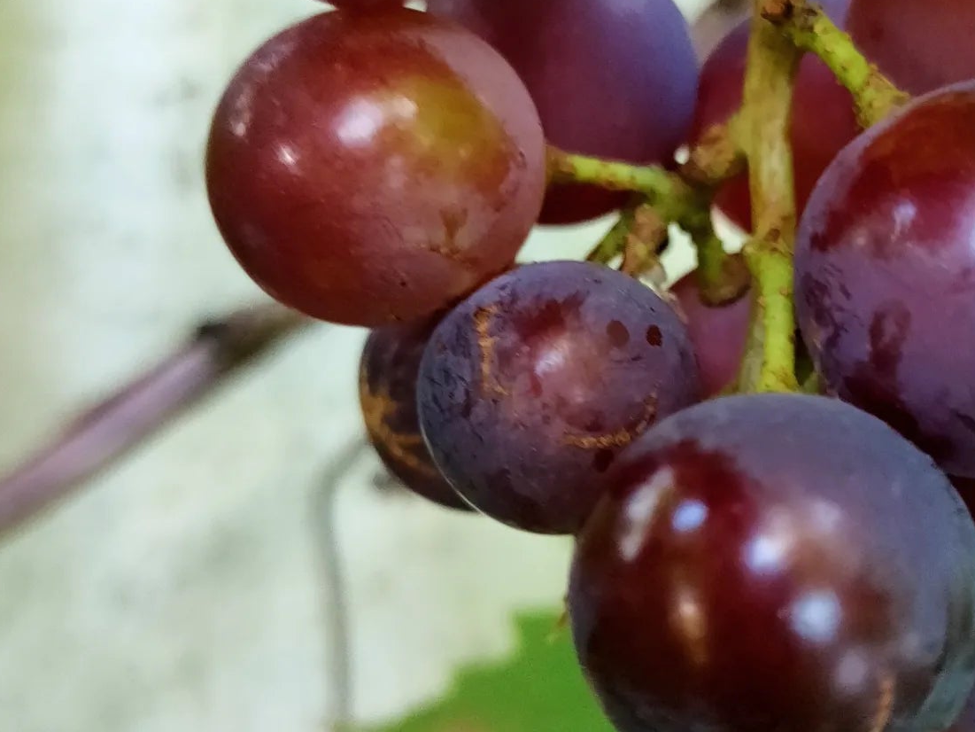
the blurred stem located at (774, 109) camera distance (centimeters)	10
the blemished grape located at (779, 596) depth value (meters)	0.08
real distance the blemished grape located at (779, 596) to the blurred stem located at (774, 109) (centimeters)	3
